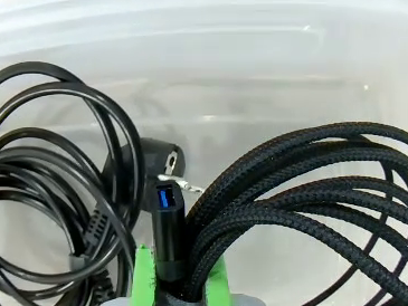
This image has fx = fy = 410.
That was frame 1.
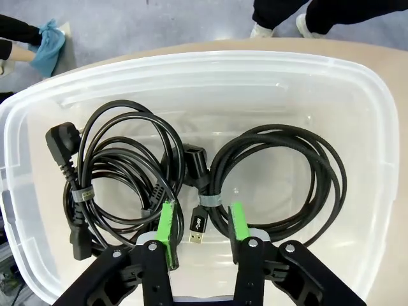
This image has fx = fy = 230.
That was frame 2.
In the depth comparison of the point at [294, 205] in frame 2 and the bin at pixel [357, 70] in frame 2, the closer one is the bin at pixel [357, 70] in frame 2.
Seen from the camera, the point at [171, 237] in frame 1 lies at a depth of 133 mm.
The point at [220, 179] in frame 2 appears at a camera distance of 189 mm.
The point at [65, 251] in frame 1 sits 249 mm from the camera.
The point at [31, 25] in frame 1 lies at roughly 141 mm from the camera.
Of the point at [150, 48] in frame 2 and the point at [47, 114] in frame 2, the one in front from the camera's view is the point at [47, 114] in frame 2.
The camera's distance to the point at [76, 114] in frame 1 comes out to 236 mm.
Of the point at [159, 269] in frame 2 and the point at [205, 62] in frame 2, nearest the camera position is the point at [159, 269] in frame 2.
